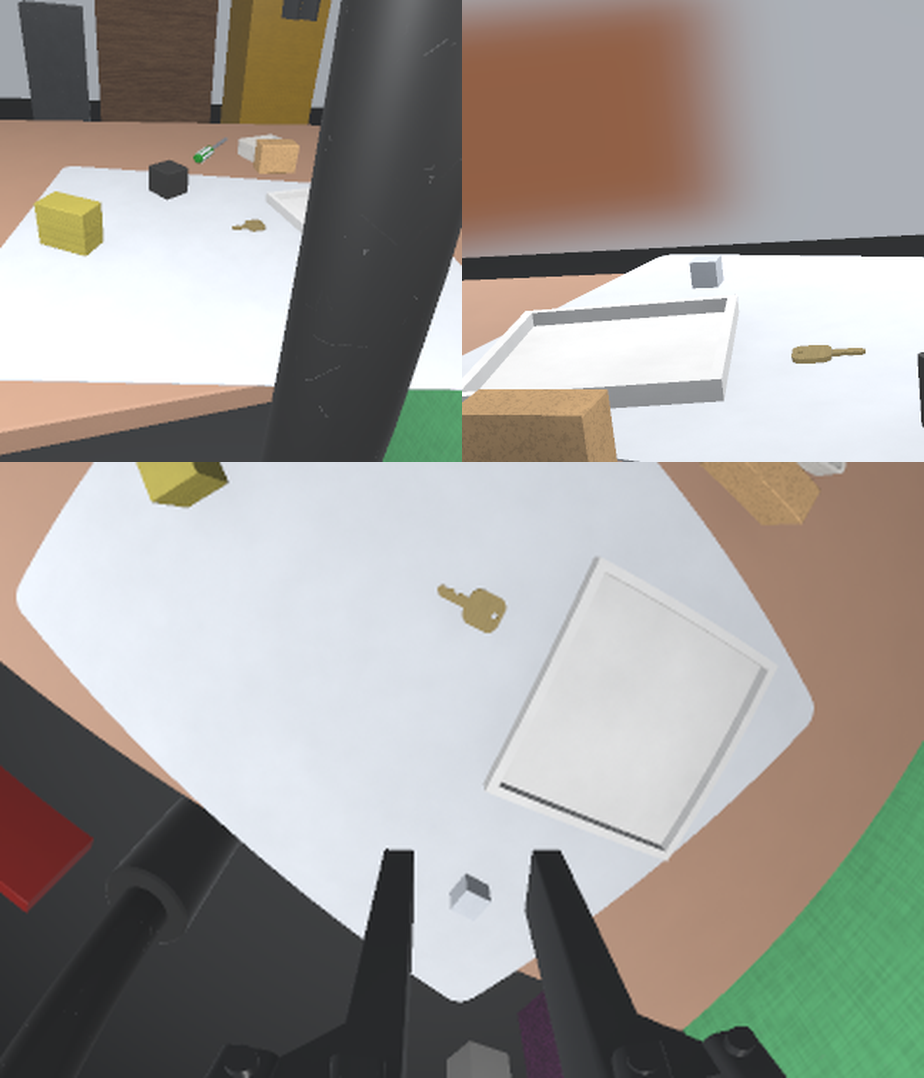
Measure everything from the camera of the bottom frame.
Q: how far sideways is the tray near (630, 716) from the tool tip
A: 14 cm to the right
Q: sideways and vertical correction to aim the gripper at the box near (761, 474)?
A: 21 cm to the right, then 14 cm up
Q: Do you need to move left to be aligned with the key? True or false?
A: false
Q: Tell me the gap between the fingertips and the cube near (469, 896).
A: 30 cm
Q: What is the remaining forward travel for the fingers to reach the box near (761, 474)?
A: 21 cm
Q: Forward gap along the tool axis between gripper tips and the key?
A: 26 cm
